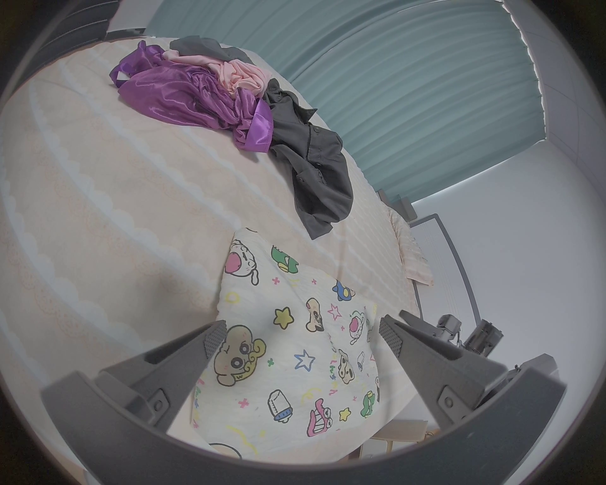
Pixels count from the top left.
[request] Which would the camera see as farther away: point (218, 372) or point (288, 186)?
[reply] point (288, 186)
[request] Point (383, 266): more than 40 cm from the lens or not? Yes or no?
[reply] yes
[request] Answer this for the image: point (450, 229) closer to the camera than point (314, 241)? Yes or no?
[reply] no
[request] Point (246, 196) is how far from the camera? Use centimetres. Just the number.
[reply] 21.8
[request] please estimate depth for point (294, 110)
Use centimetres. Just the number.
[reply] 25.8
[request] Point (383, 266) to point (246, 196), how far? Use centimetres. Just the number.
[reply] 60.3
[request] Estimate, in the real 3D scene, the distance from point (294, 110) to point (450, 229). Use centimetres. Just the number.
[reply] 168.6
